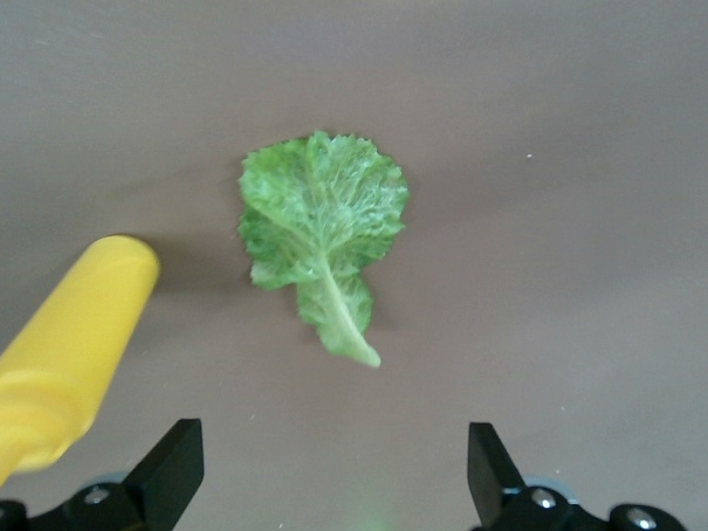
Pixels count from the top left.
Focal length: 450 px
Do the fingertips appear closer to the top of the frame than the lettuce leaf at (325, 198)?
no

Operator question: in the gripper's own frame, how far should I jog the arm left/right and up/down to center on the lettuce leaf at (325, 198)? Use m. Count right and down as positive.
[-0.016, -0.089]

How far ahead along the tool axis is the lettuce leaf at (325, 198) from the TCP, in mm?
145

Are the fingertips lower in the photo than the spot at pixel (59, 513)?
no

